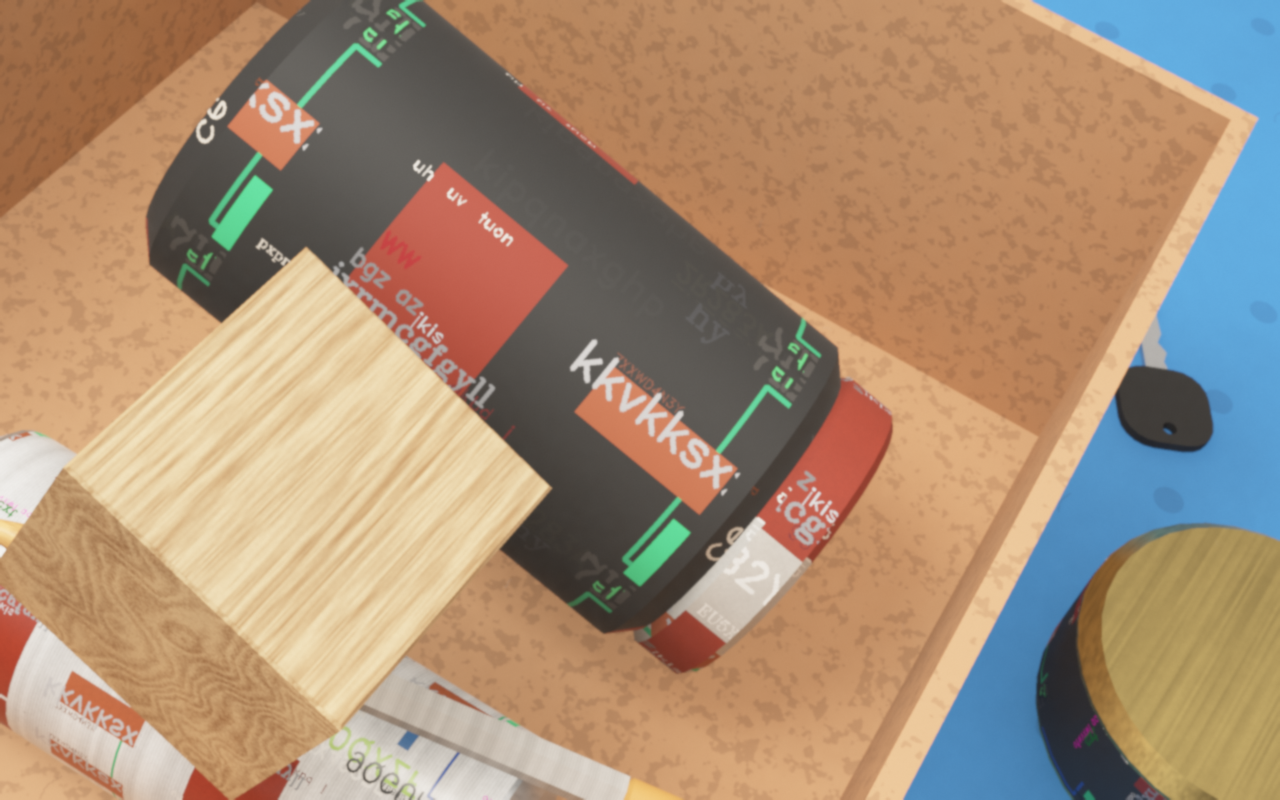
3D distance between the surface at x=916, y=393 and the block at pixel x=269, y=528 (millimetres)	244
the jar at pixel x=536, y=315 z-depth (millimetres)	388
lens-to-key at pixel x=1162, y=402 distance (millimetres)	533
depth at the block at pixel x=269, y=528 (millimetres)	313
point-to-point distance the key at pixel x=1162, y=402–the jar at pixel x=536, y=315 (millimetres)	219
depth reading for the surface at x=691, y=254 (millimetres)	407
the surface at x=1151, y=170 z-depth (millimetres)	444
